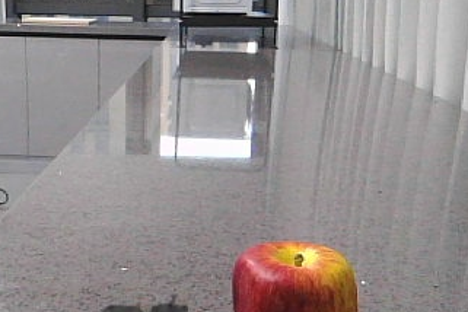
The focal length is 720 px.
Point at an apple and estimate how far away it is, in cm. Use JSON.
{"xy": [296, 311], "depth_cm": 37.5}
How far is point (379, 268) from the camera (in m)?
0.555
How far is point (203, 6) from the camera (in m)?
2.760
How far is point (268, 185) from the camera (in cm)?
79.5
